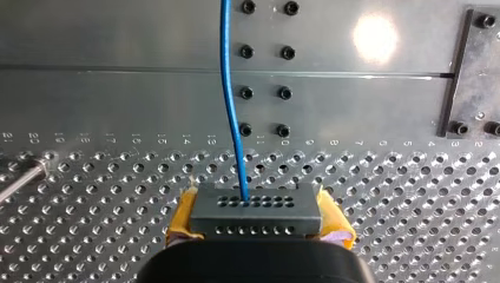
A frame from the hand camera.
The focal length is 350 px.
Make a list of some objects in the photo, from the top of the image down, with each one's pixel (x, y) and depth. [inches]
black bolt: [485, 21]; 9.9 in
gray metal plate: [328, 35]; 10.3 in
black bolt: [247, 52]; 10.3 in
black bolt: [288, 53]; 10.3 in
black bolt: [247, 93]; 10.8 in
black bolt: [285, 93]; 10.8 in
gray metal plate: [474, 100]; 10.9 in
gray metal plate: [168, 110]; 10.9 in
black bolt: [459, 127]; 11.0 in
black bolt: [283, 130]; 11.2 in
black bolt: [245, 130]; 11.1 in
silver metal rod: [38, 170]; 11.1 in
gray metal plate: [420, 211]; 12.5 in

